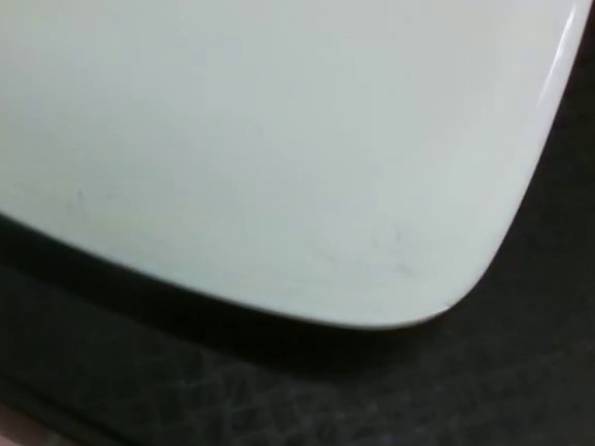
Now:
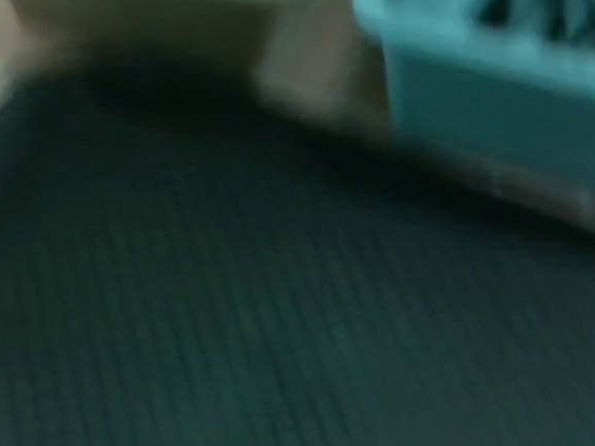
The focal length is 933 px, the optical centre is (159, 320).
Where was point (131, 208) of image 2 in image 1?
out of view
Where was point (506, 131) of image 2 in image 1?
out of view
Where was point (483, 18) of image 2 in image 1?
out of view
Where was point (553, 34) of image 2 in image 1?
out of view
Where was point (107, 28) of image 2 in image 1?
out of view
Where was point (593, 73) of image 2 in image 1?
out of view
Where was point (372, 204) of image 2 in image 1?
out of view
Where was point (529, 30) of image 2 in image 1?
out of view
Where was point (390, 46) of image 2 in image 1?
out of view
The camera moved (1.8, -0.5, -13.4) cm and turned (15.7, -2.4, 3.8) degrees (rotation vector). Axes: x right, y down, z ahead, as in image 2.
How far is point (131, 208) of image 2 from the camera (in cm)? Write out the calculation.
In image 1: out of view, so can't triangulate
Depth by eye ≈ 52.4 cm
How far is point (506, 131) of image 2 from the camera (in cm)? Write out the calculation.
In image 1: out of view, so can't triangulate
Depth by eye ≈ 48.5 cm
